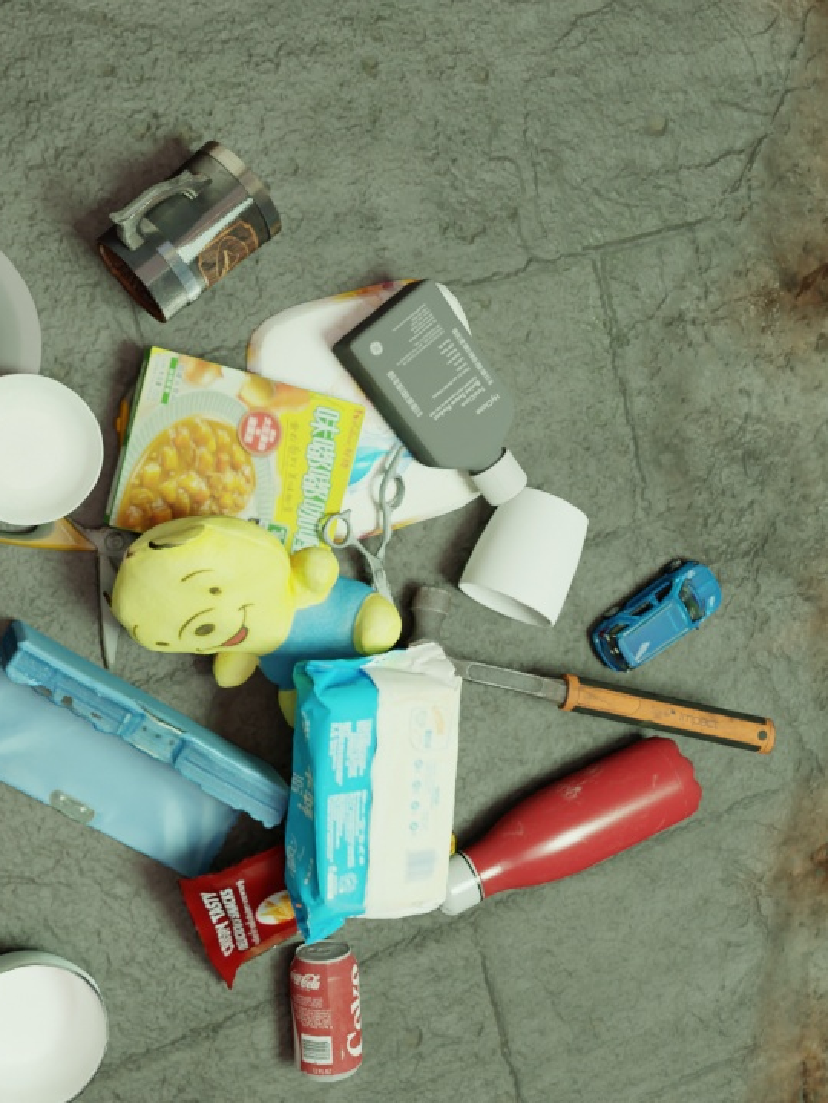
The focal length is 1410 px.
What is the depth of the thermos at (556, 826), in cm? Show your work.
Opposite edges: (441, 907), (697, 779)
Physical size parallel to the image plane ≈ 23.2 cm
Apparent size = √((697 - 441)² + (907 - 779)²) = 286 px
Depth = focal length · physical size / apparent size = 1410 · 23.2 / 286 = 114.4 cm
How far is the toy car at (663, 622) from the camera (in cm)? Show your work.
Opposite edges: (600, 661), (712, 571)
Physical size parallel to the image plane ≈ 12.0 cm
Apparent size = √((712 - 600)² + (661 - 571)²) = 144 px
Depth = focal length · physical size / apparent size = 1410 · 12.0 / 144 = 117.5 cm
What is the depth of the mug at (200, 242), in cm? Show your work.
Opposite edges: (120, 283), (255, 175)
Physical size parallel to the image plane ≈ 12.0 cm
Apparent size = √((255 - 120)² + (283 - 175)²) = 173 px
Depth = focal length · physical size / apparent size = 1410 · 12.0 / 173 = 97.8 cm
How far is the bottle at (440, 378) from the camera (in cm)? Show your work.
Opposite edges: (377, 308), (519, 493)
Physical size parallel to the image plane ≈ 17.7 cm
Apparent size = √((519 - 377)² + (493 - 308)²) = 233 px
Depth = focal length · physical size / apparent size = 1410 · 17.7 / 233 = 107.1 cm
